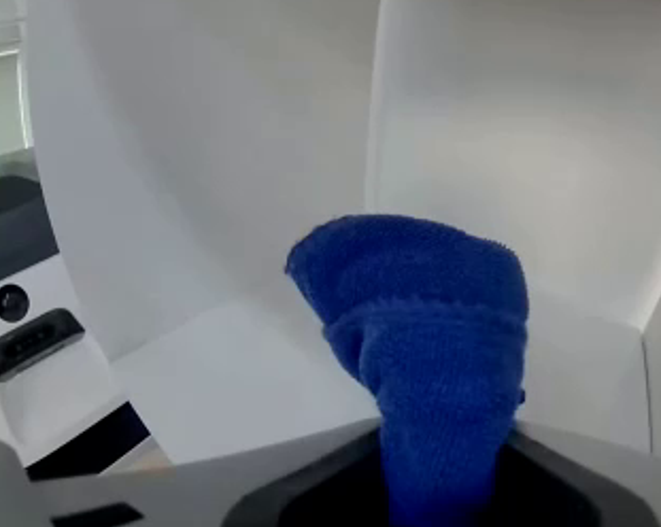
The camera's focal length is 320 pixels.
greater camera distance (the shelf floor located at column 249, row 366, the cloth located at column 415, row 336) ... shelf floor
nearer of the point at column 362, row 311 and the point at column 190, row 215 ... point at column 362, row 311
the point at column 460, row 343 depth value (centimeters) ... 7.3
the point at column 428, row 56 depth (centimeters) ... 20.8
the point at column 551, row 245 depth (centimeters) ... 19.0
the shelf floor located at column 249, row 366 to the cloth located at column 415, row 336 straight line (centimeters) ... 11.7
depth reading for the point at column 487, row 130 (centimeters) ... 19.8
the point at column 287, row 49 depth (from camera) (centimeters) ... 18.6
